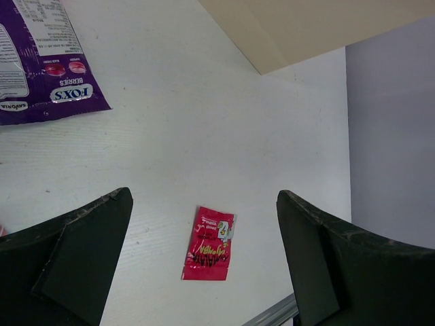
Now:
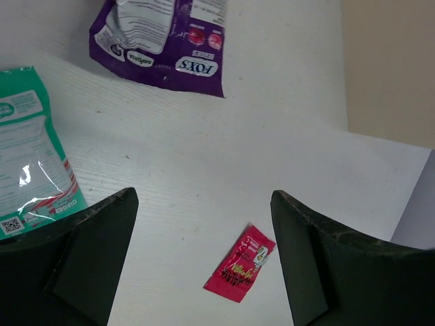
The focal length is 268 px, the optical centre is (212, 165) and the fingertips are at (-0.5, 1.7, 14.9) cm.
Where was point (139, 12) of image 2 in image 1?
out of view
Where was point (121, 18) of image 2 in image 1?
out of view
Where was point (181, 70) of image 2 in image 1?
[60, 101]
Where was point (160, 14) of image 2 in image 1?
[8, 63]
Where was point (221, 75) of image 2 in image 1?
[101, 92]
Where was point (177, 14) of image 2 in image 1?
[24, 58]
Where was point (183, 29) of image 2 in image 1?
[39, 68]
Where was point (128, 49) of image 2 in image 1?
out of view
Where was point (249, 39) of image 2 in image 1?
[116, 54]
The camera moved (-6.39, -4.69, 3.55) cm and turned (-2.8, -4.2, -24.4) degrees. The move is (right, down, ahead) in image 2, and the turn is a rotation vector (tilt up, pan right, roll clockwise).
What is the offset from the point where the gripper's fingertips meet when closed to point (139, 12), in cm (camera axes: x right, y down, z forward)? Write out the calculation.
Same point in image 1: out of view, so can't triangulate
Depth ~ 17.9 cm
Right of the camera ~ -4.9 cm
Down from the camera ~ -10.4 cm
Offset = (right, down, depth) - fingertips = (-4.9, -10.4, 17.9) - (-0.5, 1.7, 14.9) = (-4.4, -12.1, 3.0) cm
Between the fingers? no
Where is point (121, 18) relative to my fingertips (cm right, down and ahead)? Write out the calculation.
Same point in image 1: out of view, so can't triangulate
Depth ~ 17.3 cm
Right of the camera ~ -6.0 cm
Down from the camera ~ -9.6 cm
Offset = (right, down, depth) - fingertips = (-6.0, -9.6, 17.3) - (-0.5, 1.7, 14.9) = (-5.5, -11.3, 2.4) cm
Between the fingers? no
